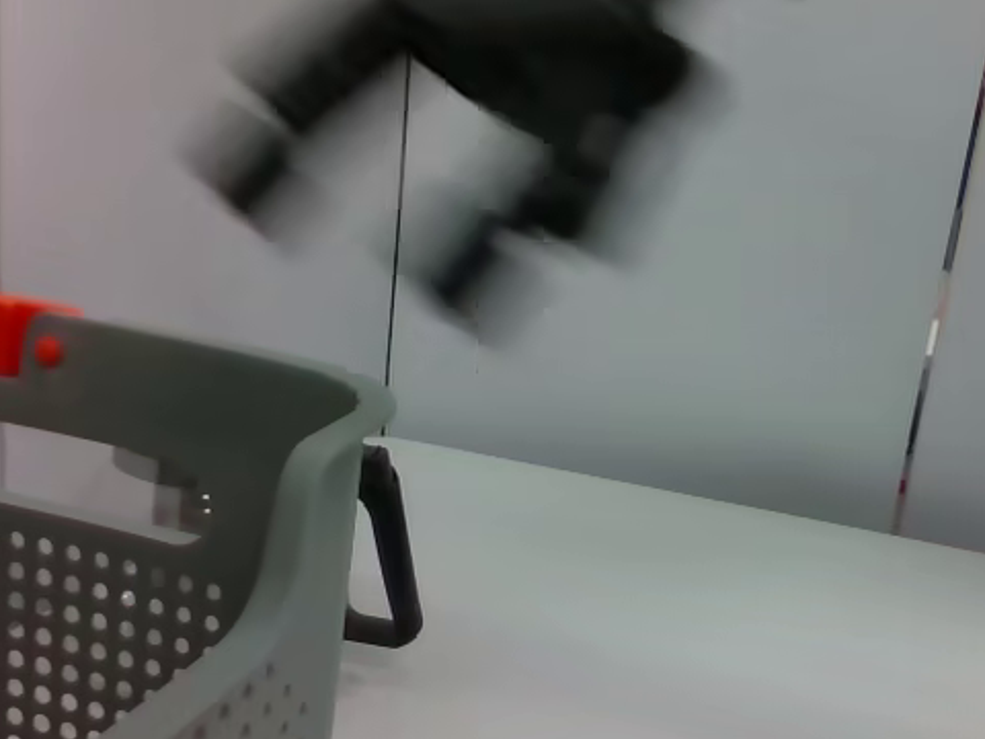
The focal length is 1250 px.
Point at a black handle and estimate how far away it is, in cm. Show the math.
Location: (378, 483)
Edges: (383, 450), (383, 647)
Size in the image = 647 - 450 = 197 px
Actual size ≈ 9.3 cm
Depth = focal length * actual size / size in the image = 1250 * 9.3 / 197 = 59.0 cm
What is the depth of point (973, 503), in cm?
89.7
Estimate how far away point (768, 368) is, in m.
0.899
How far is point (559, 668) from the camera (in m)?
0.611
